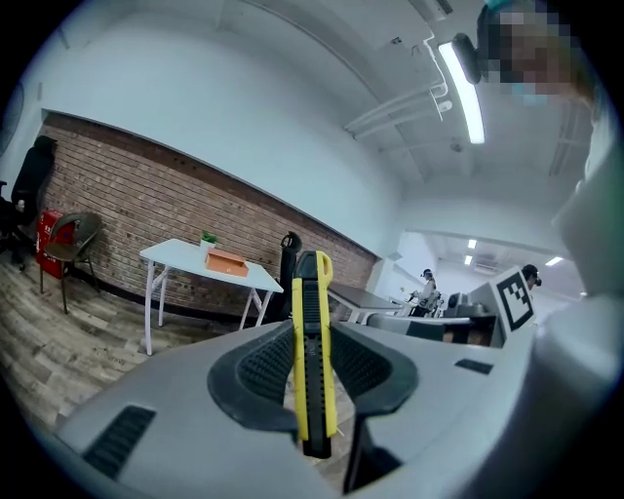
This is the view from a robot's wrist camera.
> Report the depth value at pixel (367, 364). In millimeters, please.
67 millimeters
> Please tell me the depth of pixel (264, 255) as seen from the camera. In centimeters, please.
155.9 centimeters
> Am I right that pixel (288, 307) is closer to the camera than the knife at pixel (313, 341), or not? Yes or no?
no
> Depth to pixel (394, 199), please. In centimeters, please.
267.5 centimeters
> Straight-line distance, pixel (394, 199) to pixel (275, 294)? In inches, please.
110.9 inches
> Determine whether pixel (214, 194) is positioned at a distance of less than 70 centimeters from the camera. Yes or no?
no
